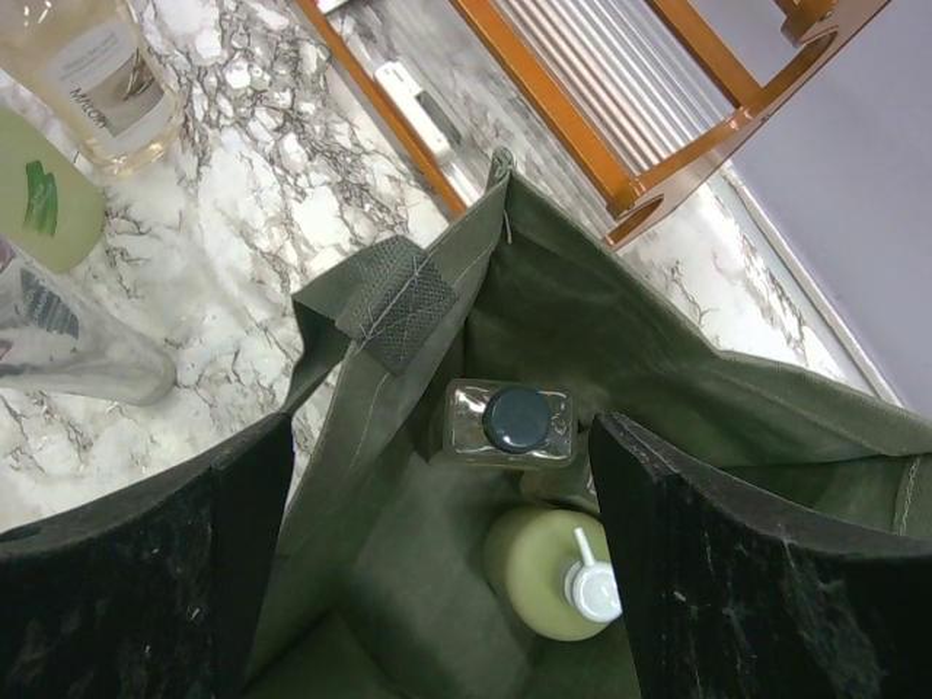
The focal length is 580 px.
In this picture, the matt black cap at x=513, y=420 is left of the gripper or right?
Answer: Right
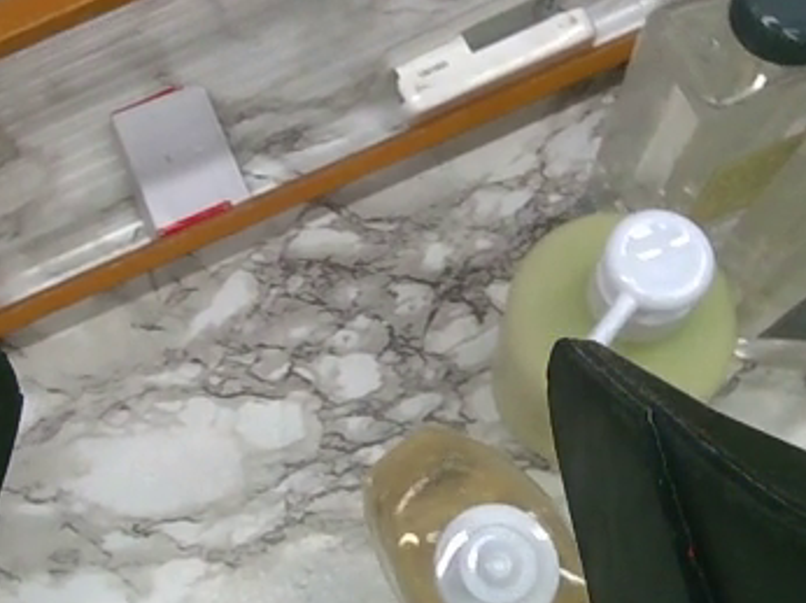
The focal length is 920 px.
In this picture, the amber bottle at x=504, y=573 is left of the gripper or right?
Answer: Right
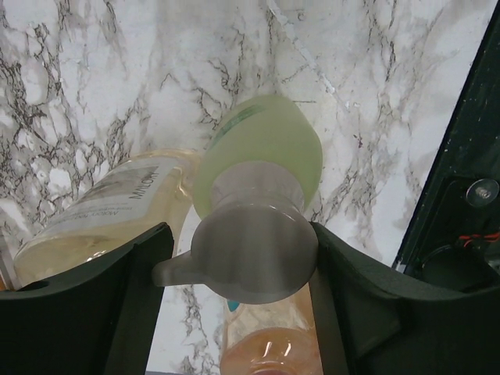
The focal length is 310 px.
In this picture, the pale green translucent plastic bottle at x=269, y=144 is left of the gripper or right?
Answer: Right
